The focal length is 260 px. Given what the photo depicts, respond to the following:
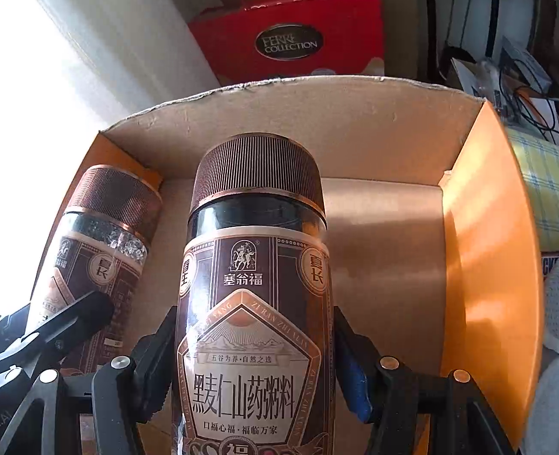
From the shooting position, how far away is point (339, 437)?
0.126 meters

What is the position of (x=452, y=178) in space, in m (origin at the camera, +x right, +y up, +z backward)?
(0.124, 0.036, -0.157)

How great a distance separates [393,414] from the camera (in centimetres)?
5.1

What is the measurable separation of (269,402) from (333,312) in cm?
4.5

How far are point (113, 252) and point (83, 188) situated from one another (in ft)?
0.163

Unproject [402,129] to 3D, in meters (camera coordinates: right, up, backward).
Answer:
(0.077, 0.061, -0.144)

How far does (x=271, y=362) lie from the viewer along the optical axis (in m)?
0.068

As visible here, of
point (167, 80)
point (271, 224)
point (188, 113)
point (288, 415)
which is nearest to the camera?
point (288, 415)

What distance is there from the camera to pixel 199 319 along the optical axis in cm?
7.8

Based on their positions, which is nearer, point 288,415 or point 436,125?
point 288,415

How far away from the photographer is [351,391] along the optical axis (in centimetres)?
7.4

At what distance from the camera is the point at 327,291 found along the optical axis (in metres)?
0.093

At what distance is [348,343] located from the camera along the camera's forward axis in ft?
0.281

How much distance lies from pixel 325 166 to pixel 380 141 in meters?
0.051

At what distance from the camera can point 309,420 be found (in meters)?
0.064

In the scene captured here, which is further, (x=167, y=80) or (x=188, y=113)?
(x=167, y=80)

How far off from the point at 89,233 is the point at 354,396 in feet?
0.487
